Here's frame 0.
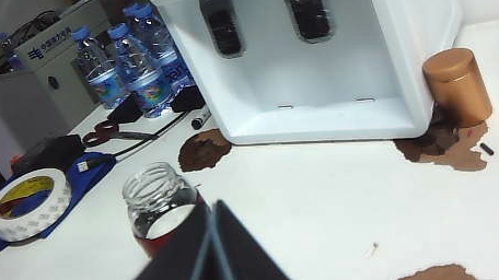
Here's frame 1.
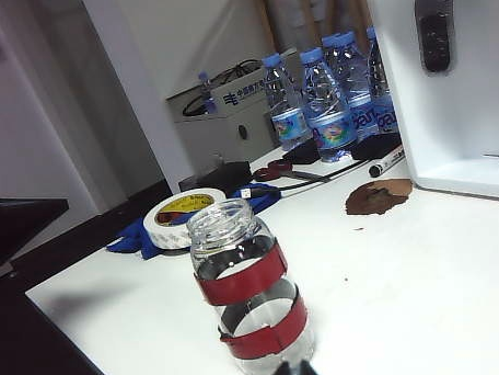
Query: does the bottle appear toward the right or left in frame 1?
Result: right
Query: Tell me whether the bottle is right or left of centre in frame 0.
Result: left
